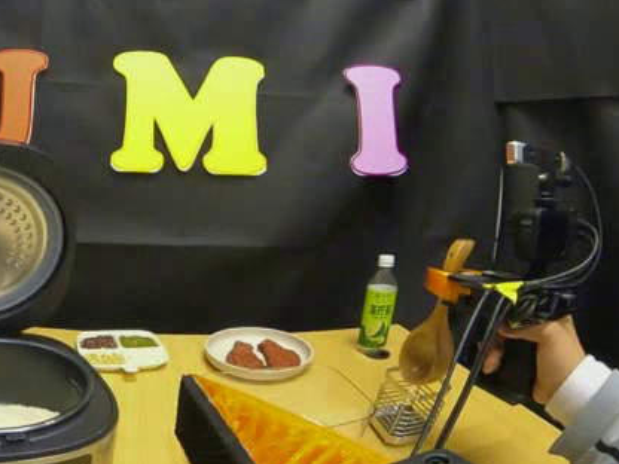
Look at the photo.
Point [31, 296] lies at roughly 44.4 cm from the camera.
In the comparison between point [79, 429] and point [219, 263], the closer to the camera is point [79, 429].
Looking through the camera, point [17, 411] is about 41.5 cm away.
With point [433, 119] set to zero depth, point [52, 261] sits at -66.9 cm.
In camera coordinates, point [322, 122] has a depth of 103.5 cm.
